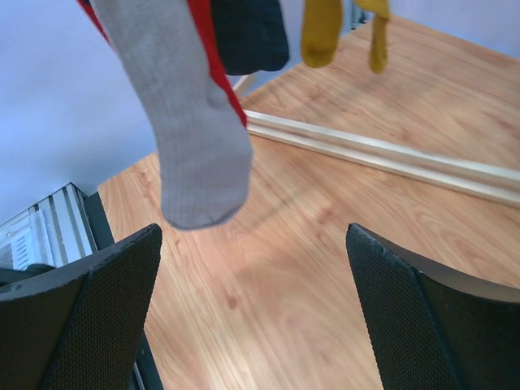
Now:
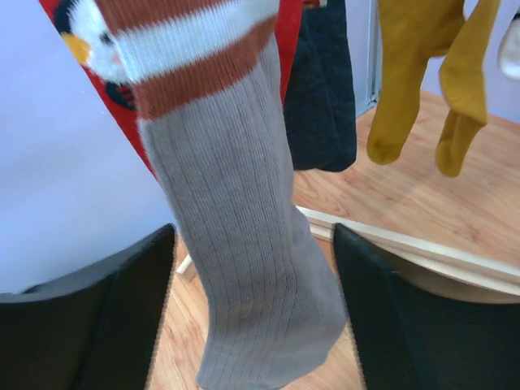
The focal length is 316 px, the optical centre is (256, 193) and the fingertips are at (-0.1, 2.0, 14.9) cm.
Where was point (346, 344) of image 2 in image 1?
[289, 215]
